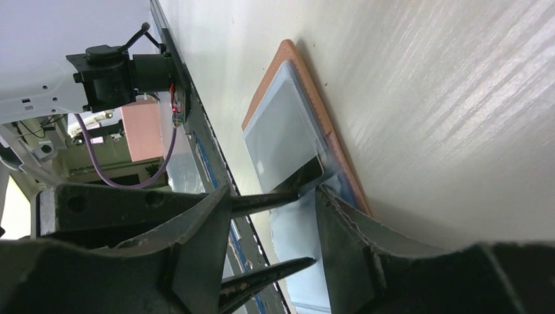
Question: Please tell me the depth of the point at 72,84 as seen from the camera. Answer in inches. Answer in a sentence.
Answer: Looking through the camera, the point at 72,84 is about 15.1 in away.

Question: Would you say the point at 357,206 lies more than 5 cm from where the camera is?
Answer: yes

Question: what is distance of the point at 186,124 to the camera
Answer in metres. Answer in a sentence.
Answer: The point at 186,124 has a depth from the camera of 0.474 m.

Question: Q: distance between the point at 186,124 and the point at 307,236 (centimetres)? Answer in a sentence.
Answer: distance from the point at 186,124 to the point at 307,236 is roughly 36.6 cm

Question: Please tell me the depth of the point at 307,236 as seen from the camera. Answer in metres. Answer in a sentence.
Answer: The point at 307,236 lies at roughly 0.166 m from the camera.

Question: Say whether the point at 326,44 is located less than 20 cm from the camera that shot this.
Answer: yes

